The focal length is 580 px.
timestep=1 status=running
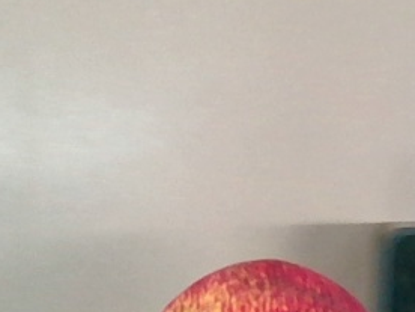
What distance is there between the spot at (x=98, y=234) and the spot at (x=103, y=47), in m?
Measured point to point, the spot at (x=98, y=234) and the spot at (x=103, y=47) are 0.124m apart.
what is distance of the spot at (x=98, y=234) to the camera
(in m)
In camera coordinates, the spot at (x=98, y=234) has a depth of 0.405m.
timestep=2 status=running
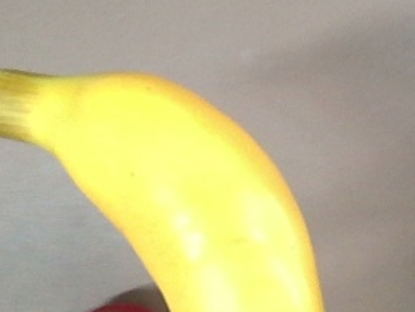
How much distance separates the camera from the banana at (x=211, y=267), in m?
The depth of the banana at (x=211, y=267) is 0.120m.
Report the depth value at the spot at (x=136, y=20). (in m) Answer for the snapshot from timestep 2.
The photo places the spot at (x=136, y=20) at a depth of 0.344m.
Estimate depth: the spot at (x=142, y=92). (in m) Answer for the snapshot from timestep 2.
The spot at (x=142, y=92) appears at a camera distance of 0.132m.
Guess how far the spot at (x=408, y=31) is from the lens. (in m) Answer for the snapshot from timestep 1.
Relative to the camera, the spot at (x=408, y=31) sits at a depth of 0.366m.
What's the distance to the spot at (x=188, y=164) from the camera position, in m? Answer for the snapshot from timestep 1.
The photo places the spot at (x=188, y=164) at a depth of 0.393m.
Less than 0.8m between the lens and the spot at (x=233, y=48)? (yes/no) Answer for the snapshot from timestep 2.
Yes.
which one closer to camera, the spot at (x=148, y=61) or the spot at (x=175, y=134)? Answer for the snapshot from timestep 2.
In the depth comparison of the spot at (x=148, y=61) and the spot at (x=175, y=134), the closer one is the spot at (x=175, y=134).
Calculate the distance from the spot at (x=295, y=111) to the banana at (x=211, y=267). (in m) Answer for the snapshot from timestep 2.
Going straight from the spot at (x=295, y=111) to the banana at (x=211, y=267) covers 0.223m.
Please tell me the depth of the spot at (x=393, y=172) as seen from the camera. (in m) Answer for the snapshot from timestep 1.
The depth of the spot at (x=393, y=172) is 0.368m.
